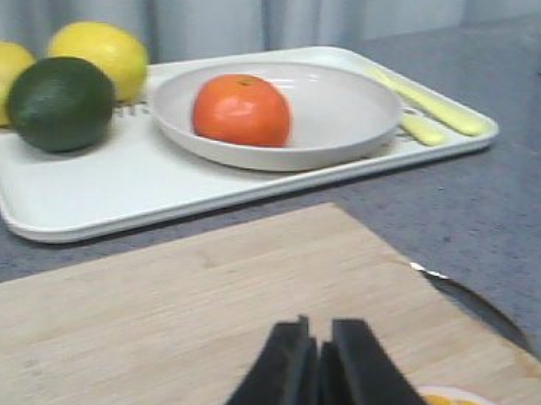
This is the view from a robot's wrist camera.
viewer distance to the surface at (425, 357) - 31.2 cm
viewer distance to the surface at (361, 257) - 38.4 cm
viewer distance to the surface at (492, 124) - 56.8 cm
